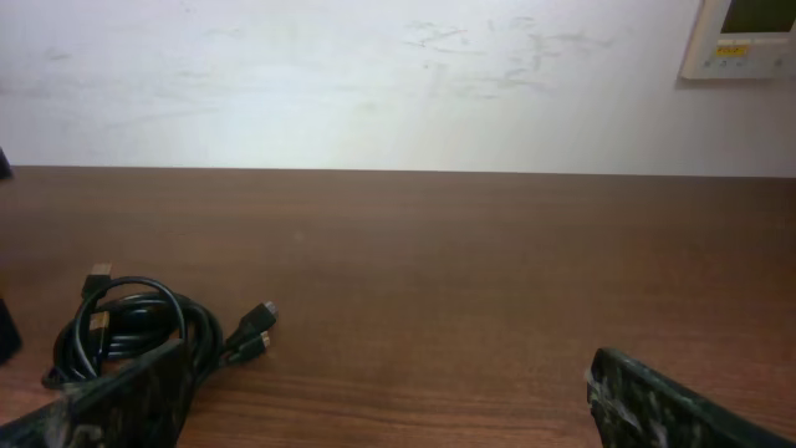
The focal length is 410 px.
How much more forward travel do the fingers need to be level with the black plug located at (x=258, y=321)? (Unit: cm)
Around 19.2 cm
can u tell if the black plug located at (x=258, y=321) is left or right of gripper
Left
